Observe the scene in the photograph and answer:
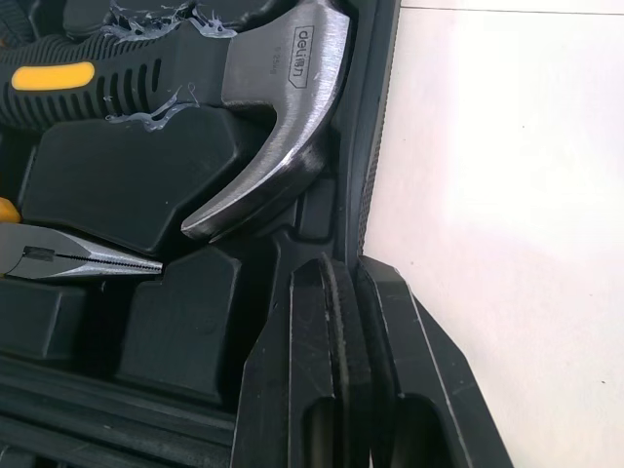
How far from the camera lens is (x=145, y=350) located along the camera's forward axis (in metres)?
0.10

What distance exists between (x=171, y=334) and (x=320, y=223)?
5.0cm

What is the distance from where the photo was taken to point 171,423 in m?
0.09

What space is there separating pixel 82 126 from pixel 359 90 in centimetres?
9.4

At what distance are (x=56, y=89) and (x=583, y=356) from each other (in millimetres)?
188

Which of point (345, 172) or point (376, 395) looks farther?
point (345, 172)

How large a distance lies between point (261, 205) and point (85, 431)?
0.07m

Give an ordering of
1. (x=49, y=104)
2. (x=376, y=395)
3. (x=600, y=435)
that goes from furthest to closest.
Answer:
(x=49, y=104), (x=600, y=435), (x=376, y=395)

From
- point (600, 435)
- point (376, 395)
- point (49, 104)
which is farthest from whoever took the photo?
point (49, 104)

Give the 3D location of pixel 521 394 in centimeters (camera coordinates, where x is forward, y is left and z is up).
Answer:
(9.9, -5.4, -4.2)

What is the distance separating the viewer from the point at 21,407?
10.6 cm

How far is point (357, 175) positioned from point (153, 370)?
7.2cm

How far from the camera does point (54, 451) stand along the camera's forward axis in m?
0.10

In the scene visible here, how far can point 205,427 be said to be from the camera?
0.09 metres

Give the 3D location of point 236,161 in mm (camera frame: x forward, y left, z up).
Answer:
(101, 20, 19)

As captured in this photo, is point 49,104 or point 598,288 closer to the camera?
point 598,288

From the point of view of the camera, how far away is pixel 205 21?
0.12 metres

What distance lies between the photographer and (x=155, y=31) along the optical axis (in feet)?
0.41

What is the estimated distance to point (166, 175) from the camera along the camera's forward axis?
10.8 cm

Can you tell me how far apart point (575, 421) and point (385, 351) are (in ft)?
0.23

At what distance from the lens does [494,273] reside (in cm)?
10.8

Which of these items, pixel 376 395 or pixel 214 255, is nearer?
pixel 376 395

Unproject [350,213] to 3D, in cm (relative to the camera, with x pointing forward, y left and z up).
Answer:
(9.1, -0.9, 0.5)
